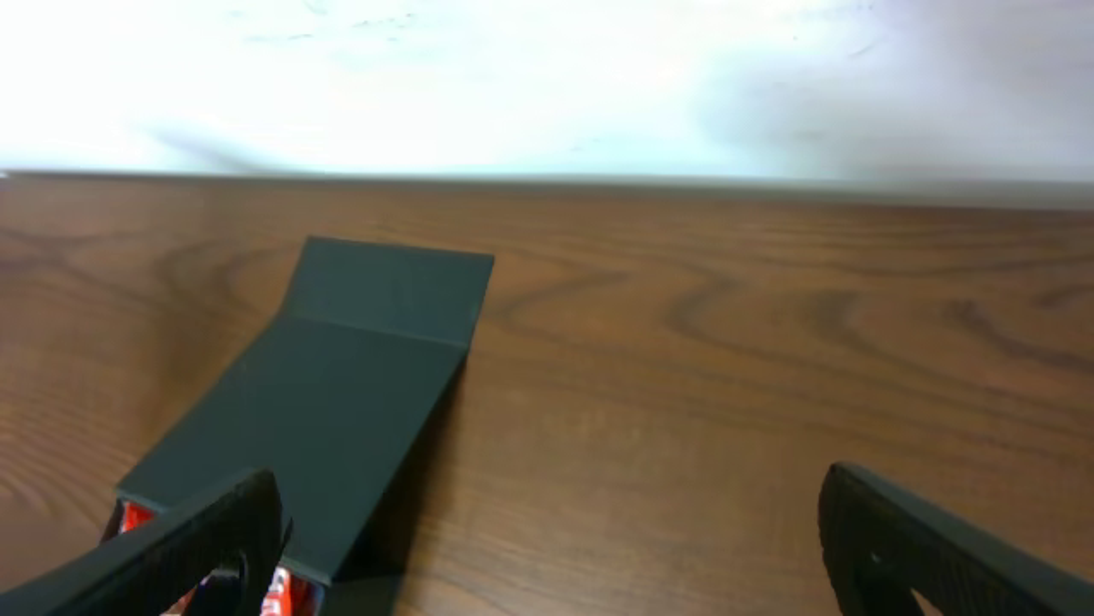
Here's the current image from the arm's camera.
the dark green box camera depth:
42 centimetres
